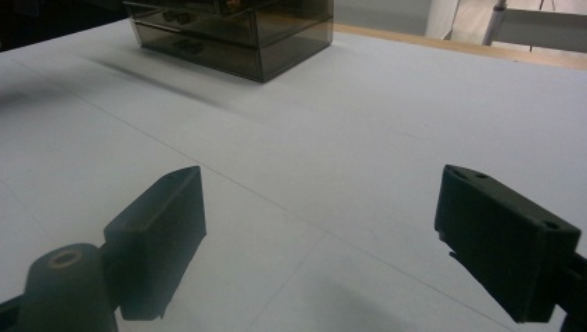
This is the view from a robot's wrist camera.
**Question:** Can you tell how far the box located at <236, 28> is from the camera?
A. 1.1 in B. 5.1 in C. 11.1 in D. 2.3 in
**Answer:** C

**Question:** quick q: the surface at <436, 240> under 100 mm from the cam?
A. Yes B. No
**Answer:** B

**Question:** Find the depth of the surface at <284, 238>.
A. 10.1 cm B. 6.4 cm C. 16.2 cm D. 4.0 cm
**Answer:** C

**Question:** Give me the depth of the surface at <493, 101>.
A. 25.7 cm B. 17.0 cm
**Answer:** A

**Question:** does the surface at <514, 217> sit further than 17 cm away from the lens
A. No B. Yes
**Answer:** A

